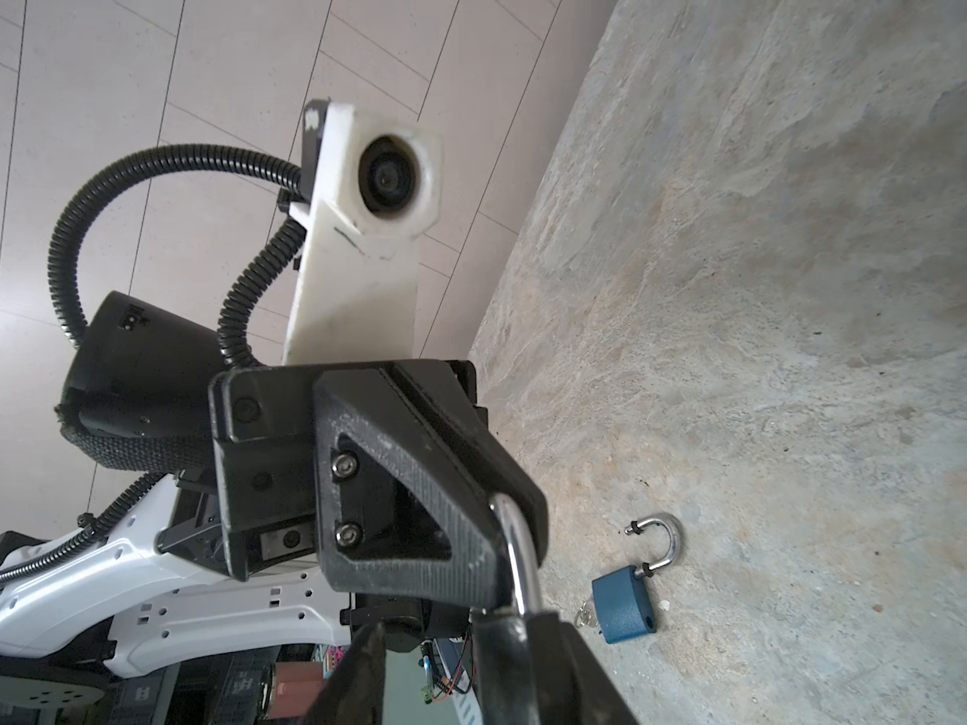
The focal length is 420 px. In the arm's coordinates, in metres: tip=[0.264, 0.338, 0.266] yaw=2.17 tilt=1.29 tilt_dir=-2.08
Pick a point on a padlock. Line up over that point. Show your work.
Padlock: pixel (619, 591)
Spot straight below the gripper: (874, 671)
Offset right in the image: about -0.126 m
Offset up in the image: about 0.052 m
Image right, in the arm's axes = (cos(yaw), sin(yaw)) = (cos(2.17), sin(2.17)) = (-0.564, 0.826)
Image up, in the arm's axes = (-sin(yaw), cos(yaw)) = (-0.826, -0.564)
Move = offset right * image right + offset up * image up = -0.126 * (-0.564, 0.826) + 0.052 * (-0.826, -0.564) = (0.028, -0.133) m
Target = tip + move = (0.264, 0.338) + (0.028, -0.133) = (0.292, 0.205) m
Distance to move = sqrt(0.028^2 + (-0.133)^2) = 0.136 m
Lined up before moving (within 0.02 m)? 0.136 >= 0.02, so no
